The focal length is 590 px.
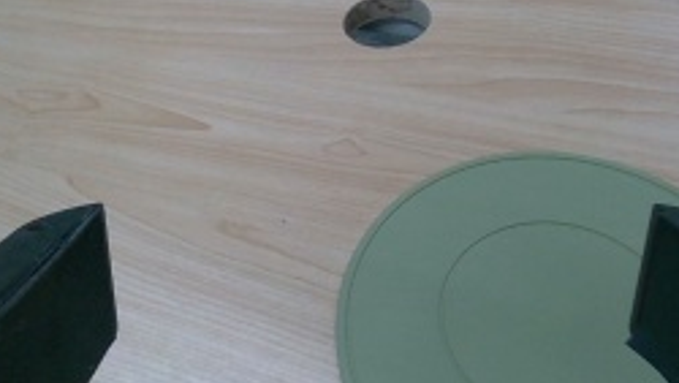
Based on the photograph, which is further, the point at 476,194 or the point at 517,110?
the point at 517,110

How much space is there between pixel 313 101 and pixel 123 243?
117 mm

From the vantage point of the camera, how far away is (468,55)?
1.026 ft

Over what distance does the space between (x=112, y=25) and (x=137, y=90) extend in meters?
0.072

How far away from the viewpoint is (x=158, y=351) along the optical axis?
0.228 m

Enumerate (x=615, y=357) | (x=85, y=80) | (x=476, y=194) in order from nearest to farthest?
(x=615, y=357), (x=476, y=194), (x=85, y=80)

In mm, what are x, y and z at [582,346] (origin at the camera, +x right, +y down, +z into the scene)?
(84, 54, 206)

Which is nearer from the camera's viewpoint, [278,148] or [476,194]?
[476,194]

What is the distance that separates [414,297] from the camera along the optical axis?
0.735 feet

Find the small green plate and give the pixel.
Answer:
(547,324)

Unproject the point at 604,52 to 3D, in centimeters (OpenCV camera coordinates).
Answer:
(13.4, -7.0, 30.2)

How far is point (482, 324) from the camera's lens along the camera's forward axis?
0.215 m

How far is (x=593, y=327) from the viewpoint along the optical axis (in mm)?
210

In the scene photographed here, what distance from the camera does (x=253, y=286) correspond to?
0.793ft

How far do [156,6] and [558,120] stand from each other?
0.845 ft

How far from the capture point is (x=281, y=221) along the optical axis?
26.0cm

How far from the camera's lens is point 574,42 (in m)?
0.310

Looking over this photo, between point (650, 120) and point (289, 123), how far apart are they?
169 millimetres
